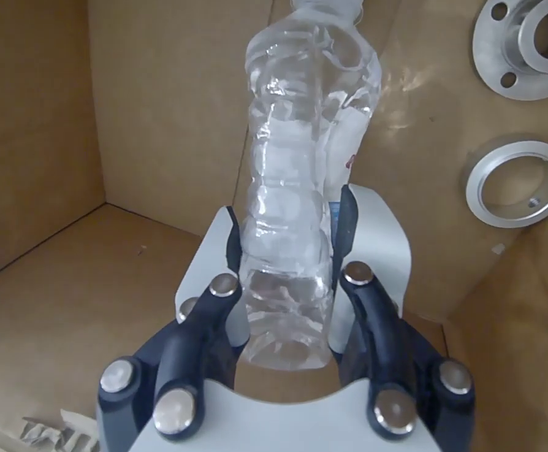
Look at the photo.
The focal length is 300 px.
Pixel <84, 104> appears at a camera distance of 20 cm.
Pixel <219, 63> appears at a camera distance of 17 cm.
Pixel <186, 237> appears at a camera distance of 25 cm.
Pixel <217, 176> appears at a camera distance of 21 cm.
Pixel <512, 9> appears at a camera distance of 11 cm.
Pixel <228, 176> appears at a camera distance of 21 cm.
